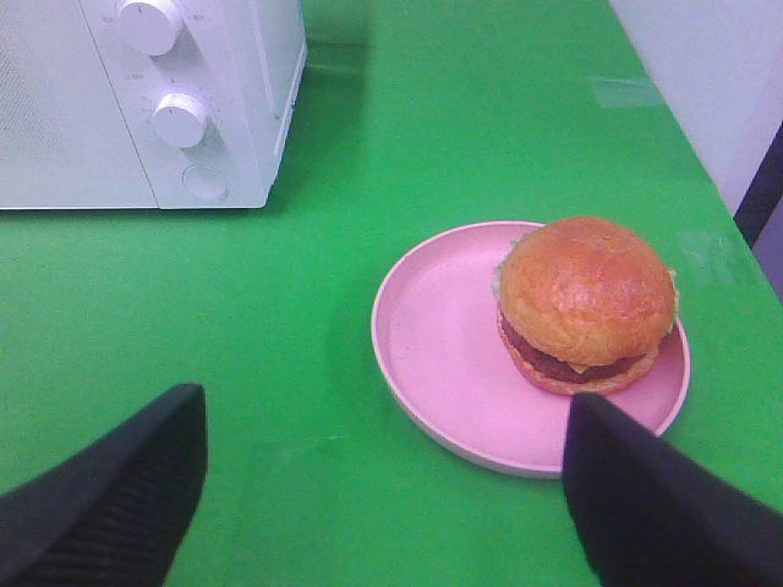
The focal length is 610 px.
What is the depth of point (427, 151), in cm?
59.2
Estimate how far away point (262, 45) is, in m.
0.492
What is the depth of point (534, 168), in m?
0.569
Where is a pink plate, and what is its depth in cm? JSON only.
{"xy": [441, 355], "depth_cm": 42.3}
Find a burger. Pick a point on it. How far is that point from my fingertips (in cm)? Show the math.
Where the fingertips would meet: pixel (392, 429), depth ≈ 12.0 cm
Burger: pixel (586, 300), depth ≈ 33.4 cm
Ahead = object depth - fingertip depth = 33.4 - 12.0 = 21.4 cm
Right of the fingertips ≈ 10.6 cm
Down from the fingertips ≈ -1.5 cm
Straight-line distance = √(ahead² + right² + down²) = √(21.4² + 10.6² + (-1.5)²) = 23.9 cm
